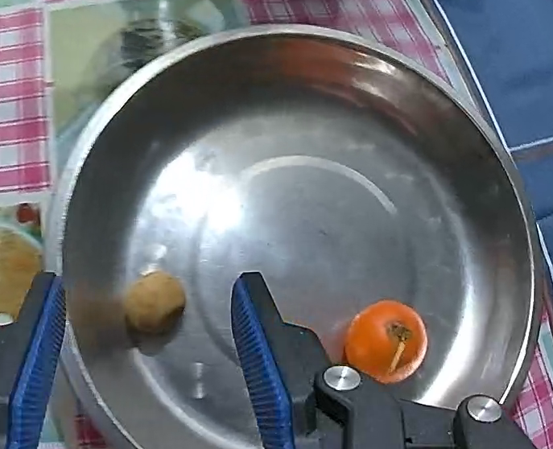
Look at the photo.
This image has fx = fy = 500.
Depth estimate for the brown longan at (155, 303), please. (in millimeters) Answer in a sentence. -> It's about 194 mm away.
Find the distance between the surface at (129, 41) and the camera. (in millimeters) Tell me briefly. -> Somewhere near 255 mm.
Give the range difference of the surface at (548, 0) relative to the surface at (538, 218). (in millimeters) Tell me briefly. -> 87 mm more distance.
I need to know which is nearer the camera, the orange tangerine at (386, 341) or the steel bowl at (501, 170). Tell me briefly. -> Going with the orange tangerine.
What's the distance to the surface at (1, 67) from the camera position, in millimeters? Answer in a sentence. -> It's roughly 231 mm from the lens.
Would you say the surface at (502, 88) is behind the surface at (411, 385), depth-wise, from the camera's view? -> yes
